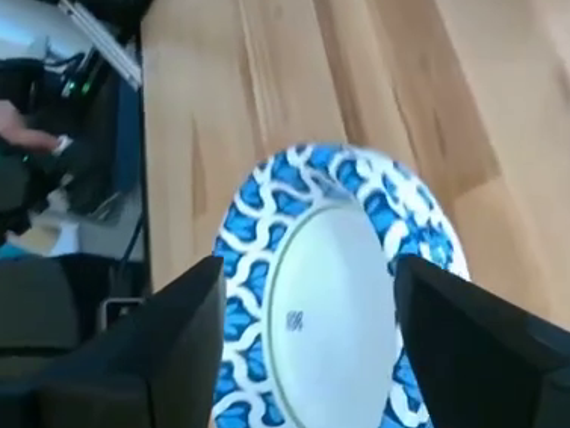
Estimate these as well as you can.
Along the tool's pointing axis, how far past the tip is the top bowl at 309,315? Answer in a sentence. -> Along the gripper's pointing direction, the top bowl at 309,315 lies ahead of the fingertips by 15 cm.
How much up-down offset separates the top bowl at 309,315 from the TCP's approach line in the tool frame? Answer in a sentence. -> The gripper-frame vertical offset from the gripper line to the top bowl at 309,315 comes out to 11 cm down.
